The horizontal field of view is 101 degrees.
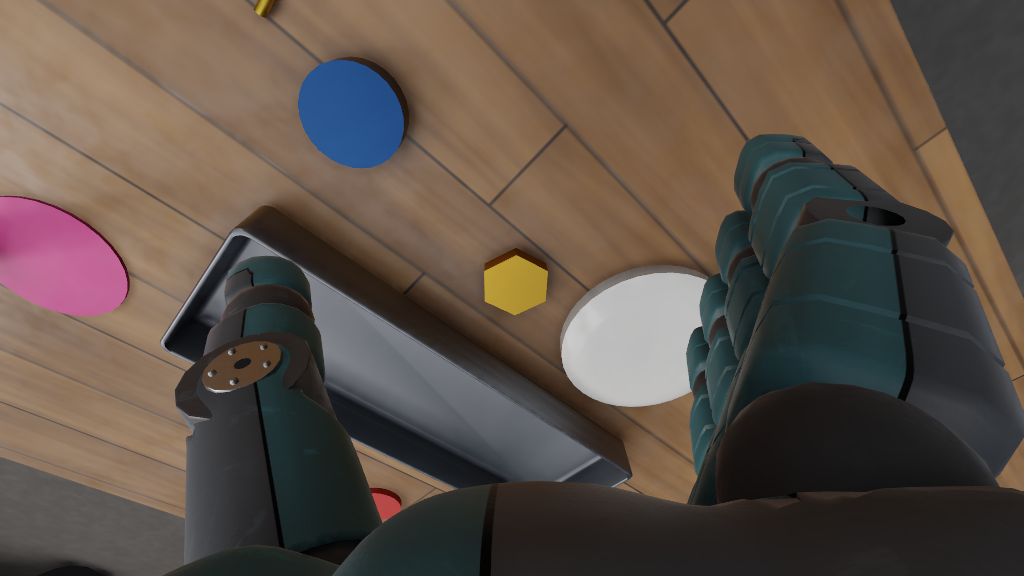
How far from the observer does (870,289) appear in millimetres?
62

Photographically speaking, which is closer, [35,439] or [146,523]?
[35,439]

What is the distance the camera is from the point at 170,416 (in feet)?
1.614

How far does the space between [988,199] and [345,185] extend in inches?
73.56

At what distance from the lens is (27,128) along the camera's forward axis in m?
0.316

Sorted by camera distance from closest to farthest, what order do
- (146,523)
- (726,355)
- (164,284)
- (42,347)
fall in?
1. (726,355)
2. (164,284)
3. (42,347)
4. (146,523)

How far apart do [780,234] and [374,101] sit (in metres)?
0.274

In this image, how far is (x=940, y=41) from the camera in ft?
3.471

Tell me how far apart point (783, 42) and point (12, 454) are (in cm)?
91.7

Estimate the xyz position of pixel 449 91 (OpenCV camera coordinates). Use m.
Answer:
(-0.046, -0.144, 0.310)

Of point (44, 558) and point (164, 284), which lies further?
point (44, 558)

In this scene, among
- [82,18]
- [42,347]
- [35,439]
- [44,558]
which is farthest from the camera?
[44,558]

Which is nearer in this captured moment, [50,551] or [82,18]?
[82,18]

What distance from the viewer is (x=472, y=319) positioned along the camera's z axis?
0.427 meters

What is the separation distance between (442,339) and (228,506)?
0.322 meters

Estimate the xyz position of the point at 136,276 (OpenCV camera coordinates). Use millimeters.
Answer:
(-344, -11, 388)

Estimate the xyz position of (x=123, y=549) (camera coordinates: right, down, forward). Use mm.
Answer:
(-2097, 1411, 2289)

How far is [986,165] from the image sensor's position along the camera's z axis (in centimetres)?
124.0

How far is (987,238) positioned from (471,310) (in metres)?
0.486

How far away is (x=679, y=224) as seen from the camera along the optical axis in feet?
1.231

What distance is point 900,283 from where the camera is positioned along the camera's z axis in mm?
63

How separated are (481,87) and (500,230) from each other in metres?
0.116

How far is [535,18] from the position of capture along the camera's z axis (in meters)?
0.287
